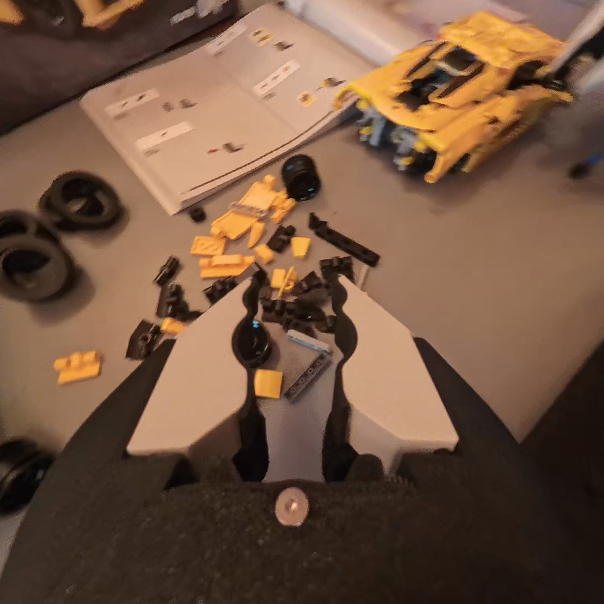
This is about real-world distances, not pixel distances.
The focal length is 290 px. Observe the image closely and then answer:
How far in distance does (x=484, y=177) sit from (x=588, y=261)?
0.353ft

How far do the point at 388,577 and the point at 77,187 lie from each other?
294 millimetres

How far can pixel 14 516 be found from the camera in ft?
0.500

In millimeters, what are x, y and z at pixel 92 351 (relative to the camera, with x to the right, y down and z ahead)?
(-140, 34, 191)

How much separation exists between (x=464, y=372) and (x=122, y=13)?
17.62 inches

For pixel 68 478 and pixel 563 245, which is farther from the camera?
pixel 563 245

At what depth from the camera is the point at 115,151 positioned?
27.0cm

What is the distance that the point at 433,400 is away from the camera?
0.073m

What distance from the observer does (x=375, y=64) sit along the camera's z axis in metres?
0.317

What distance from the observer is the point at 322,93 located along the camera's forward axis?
29.3 centimetres

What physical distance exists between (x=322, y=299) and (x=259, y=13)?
1.191 ft

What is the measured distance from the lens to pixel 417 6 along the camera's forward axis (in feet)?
1.291

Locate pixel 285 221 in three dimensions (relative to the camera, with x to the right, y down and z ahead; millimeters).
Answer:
(-14, -67, 242)

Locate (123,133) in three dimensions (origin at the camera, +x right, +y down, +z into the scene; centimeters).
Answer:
(-16.9, -15.9, 27.4)

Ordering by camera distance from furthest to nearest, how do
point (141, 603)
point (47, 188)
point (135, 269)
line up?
point (47, 188)
point (135, 269)
point (141, 603)

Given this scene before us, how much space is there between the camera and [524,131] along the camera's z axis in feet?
0.960

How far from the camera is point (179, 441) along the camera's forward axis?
0.063m

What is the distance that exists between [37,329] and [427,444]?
0.815ft

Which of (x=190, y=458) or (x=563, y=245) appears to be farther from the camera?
(x=563, y=245)

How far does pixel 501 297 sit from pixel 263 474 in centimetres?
20.6

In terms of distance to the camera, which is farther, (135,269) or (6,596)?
(135,269)

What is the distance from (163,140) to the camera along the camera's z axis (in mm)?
270

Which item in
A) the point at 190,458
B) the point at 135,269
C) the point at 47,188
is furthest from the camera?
the point at 47,188
